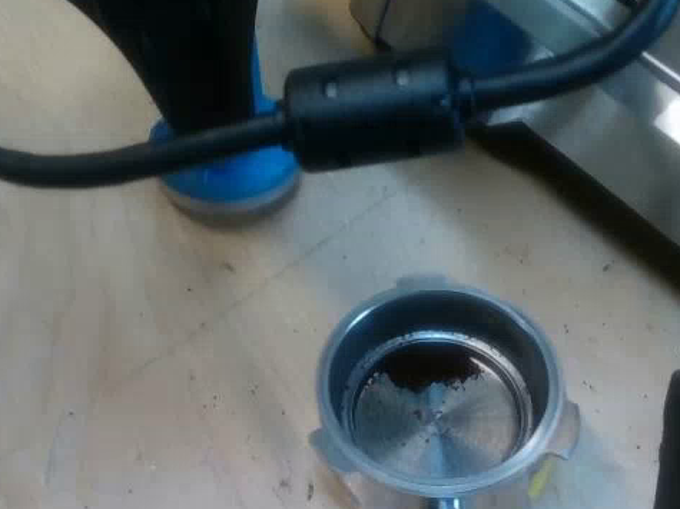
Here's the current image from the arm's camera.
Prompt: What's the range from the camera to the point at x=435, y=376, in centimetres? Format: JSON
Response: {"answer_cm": 23.6}

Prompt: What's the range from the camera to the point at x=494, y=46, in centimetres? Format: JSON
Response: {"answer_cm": 27.5}

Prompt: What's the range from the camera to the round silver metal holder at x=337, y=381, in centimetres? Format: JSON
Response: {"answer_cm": 22.3}

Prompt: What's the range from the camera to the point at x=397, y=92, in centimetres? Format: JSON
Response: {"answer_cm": 16.3}

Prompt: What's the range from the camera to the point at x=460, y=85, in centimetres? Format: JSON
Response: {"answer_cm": 16.5}

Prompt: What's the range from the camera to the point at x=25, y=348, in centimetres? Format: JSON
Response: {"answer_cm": 25.6}

